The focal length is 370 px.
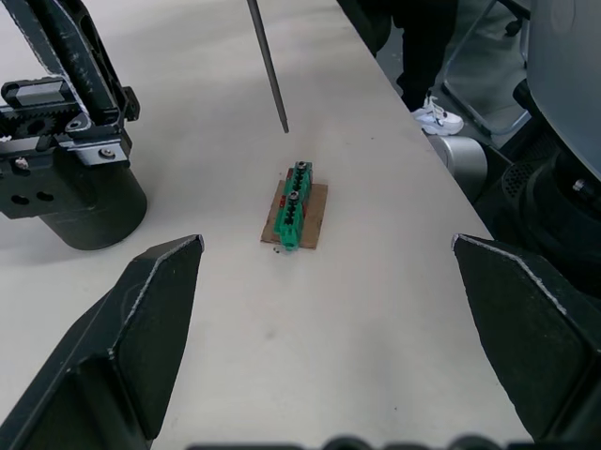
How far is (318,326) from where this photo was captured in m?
0.16

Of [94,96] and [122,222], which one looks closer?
[94,96]

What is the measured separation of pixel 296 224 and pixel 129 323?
0.11 meters

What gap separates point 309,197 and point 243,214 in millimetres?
36

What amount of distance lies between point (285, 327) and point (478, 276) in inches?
3.59

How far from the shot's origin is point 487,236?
0.587 ft

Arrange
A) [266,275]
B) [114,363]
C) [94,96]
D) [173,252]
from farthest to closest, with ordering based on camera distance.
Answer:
[266,275] > [94,96] > [173,252] > [114,363]

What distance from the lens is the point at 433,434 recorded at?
13.1 centimetres

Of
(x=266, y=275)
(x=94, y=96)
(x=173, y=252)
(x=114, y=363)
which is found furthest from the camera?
(x=266, y=275)

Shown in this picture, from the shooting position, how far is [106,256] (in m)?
0.19

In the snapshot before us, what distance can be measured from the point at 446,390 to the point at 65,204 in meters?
0.17

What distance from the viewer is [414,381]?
14.2 centimetres

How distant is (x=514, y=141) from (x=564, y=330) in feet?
1.87

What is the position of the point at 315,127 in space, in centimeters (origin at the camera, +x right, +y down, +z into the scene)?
(1.0, -5.9, 23.3)

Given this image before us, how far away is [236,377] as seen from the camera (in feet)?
0.48

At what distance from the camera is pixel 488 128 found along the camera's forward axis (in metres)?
1.16

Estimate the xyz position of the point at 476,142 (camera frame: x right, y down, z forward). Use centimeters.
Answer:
(17.3, -7.7, 36.3)

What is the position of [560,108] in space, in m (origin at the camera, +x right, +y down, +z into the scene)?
(0.137, -0.059, 0.194)

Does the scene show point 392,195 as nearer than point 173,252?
No

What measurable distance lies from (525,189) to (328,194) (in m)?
0.17

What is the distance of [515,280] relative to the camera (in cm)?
7.3

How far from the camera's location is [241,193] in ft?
0.67

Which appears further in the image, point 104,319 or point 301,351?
point 301,351
